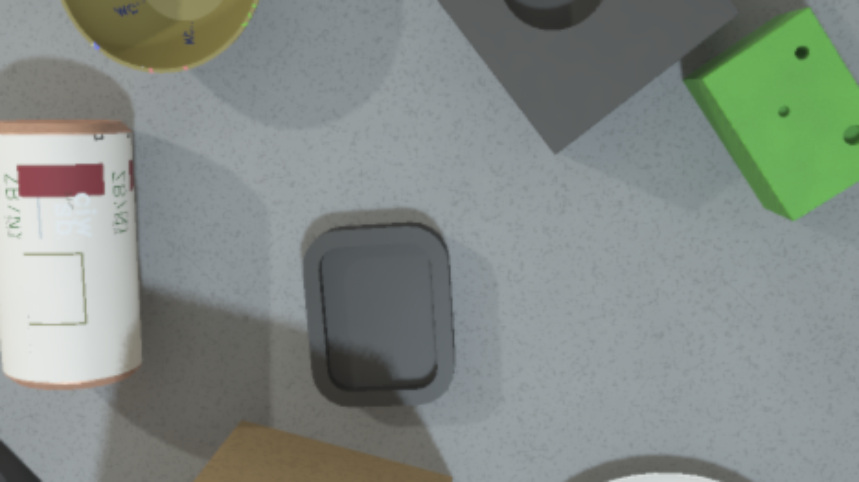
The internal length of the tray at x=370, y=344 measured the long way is 7.2 cm.
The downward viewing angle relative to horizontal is 81°.
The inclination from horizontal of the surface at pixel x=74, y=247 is 30°.
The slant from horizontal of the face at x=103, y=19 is 60°.
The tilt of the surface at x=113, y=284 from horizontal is 62°.
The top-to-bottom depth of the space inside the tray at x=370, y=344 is 0.9 cm.
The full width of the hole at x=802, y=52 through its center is 0.6 cm.
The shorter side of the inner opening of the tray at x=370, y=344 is 5.4 cm.
